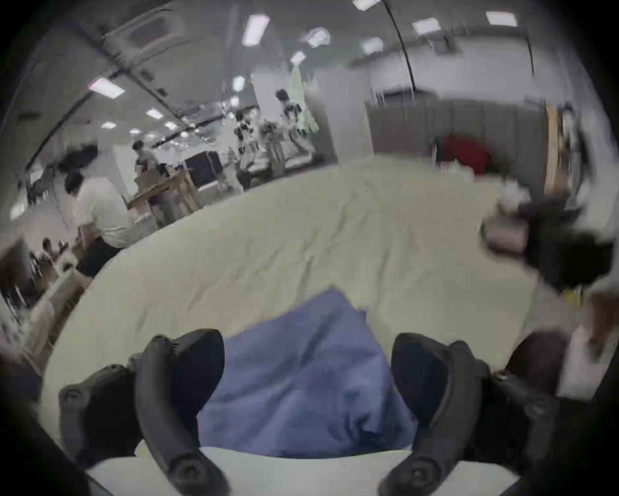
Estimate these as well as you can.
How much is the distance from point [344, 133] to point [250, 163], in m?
Somewhere around 1.938 m.
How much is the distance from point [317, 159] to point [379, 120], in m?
Somewhere around 1.941 m.
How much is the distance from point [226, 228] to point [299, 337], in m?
Somewhere around 0.458 m.
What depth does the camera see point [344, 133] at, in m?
Its depth is about 2.826 m.
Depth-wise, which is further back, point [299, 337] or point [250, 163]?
Point [250, 163] is the farther one.
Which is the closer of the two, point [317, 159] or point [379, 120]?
Point [379, 120], by the look of it.
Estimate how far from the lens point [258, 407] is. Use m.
About 0.132 m from the camera.
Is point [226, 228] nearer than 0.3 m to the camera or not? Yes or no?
no
